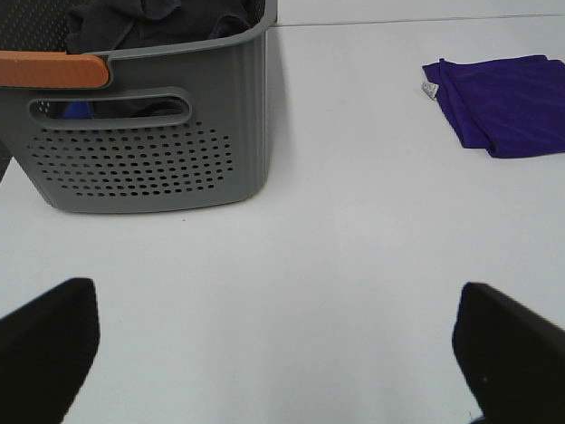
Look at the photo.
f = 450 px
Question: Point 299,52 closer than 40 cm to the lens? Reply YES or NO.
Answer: NO

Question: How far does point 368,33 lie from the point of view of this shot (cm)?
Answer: It's 63.7 cm away.

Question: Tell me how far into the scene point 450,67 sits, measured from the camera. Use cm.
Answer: 56.9 cm, roughly.

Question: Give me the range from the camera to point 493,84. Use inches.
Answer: Around 21.3 in.

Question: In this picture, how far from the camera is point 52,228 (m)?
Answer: Looks like 0.449 m.

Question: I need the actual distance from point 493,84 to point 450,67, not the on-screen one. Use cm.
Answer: Around 5.9 cm.

